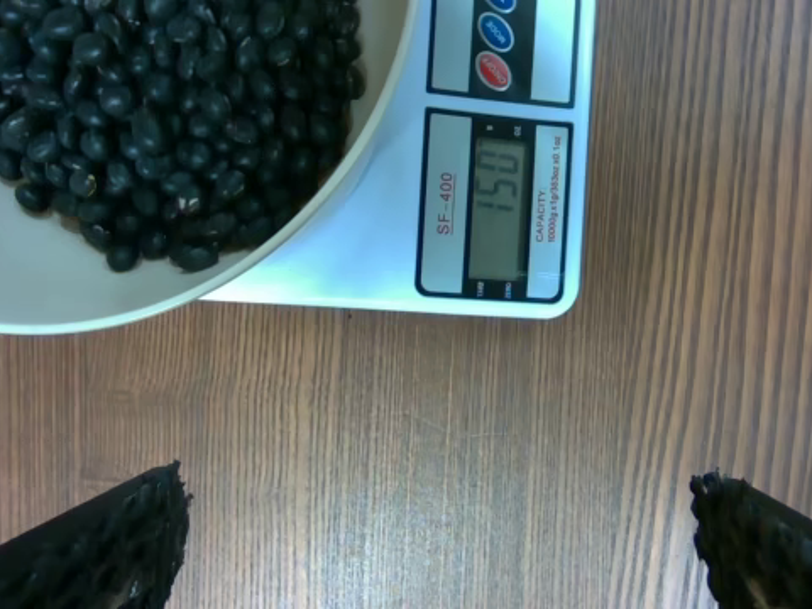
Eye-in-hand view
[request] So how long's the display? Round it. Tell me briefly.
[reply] Looks like 5 cm.
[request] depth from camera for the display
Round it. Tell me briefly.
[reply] The display sits about 20 cm away.
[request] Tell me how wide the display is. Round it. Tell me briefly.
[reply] roughly 2 cm
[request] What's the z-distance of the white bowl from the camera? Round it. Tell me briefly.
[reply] It's roughly 14 cm from the lens.
